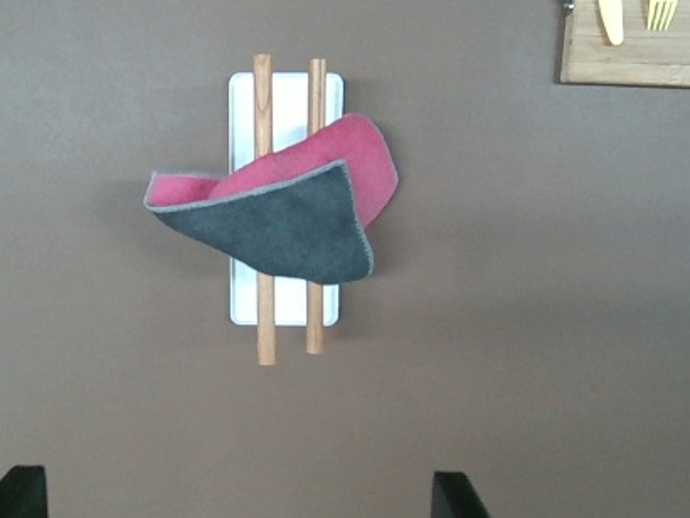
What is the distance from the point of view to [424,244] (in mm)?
646

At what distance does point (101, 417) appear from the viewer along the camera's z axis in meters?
0.646

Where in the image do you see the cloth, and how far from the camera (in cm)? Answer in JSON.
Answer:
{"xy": [278, 222], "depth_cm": 50.0}

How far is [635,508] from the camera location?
0.710m

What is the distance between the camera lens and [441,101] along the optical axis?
62.5 centimetres

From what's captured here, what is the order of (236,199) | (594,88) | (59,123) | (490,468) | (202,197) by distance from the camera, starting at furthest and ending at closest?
1. (490,468)
2. (594,88)
3. (59,123)
4. (202,197)
5. (236,199)

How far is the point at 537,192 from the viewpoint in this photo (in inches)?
25.46

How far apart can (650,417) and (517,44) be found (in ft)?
1.309

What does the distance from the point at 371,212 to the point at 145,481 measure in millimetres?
363

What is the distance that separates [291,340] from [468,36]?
1.098 feet

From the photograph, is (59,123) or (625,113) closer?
(59,123)

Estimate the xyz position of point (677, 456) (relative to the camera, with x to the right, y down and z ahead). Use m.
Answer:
(0.341, 0.204, 0.704)

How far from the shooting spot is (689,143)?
0.651m

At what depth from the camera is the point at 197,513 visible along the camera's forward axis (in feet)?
2.202

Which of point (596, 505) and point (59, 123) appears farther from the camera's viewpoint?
point (596, 505)

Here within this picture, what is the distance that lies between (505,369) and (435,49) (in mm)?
321

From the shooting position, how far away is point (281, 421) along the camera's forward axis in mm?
663

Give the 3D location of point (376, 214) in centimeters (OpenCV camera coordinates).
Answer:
(2.8, -4.2, 62.4)
